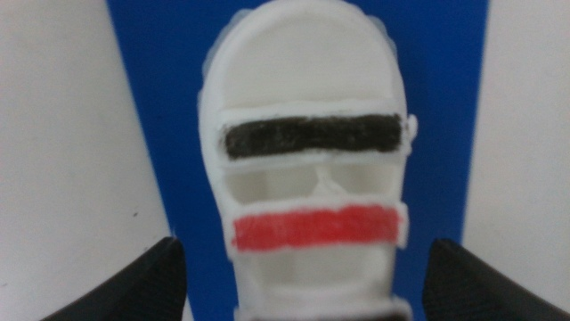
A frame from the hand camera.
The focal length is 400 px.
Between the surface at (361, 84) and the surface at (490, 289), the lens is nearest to the surface at (490, 289).
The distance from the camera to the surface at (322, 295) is 108 mm.
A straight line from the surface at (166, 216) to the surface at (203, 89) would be 45 mm long.
